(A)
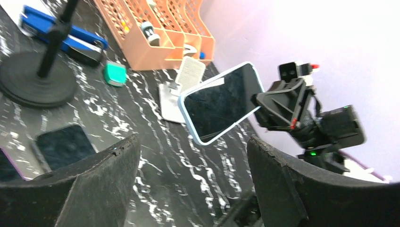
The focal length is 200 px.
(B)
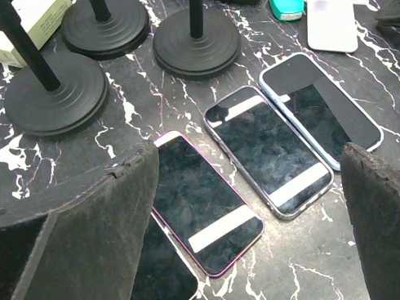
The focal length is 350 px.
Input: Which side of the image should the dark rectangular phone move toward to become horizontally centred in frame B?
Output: left
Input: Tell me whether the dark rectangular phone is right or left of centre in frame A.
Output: left
